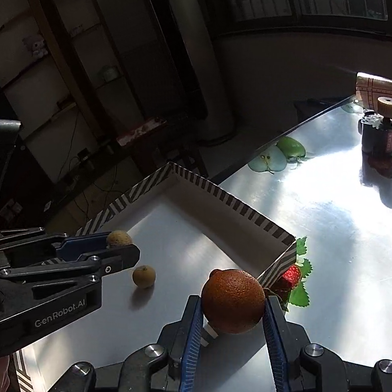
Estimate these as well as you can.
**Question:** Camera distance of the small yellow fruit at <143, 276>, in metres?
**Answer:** I'd say 0.241 m.

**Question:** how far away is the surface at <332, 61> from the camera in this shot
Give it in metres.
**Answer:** It's 1.106 m away.

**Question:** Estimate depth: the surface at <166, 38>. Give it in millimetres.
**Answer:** I'd estimate 1529 mm.

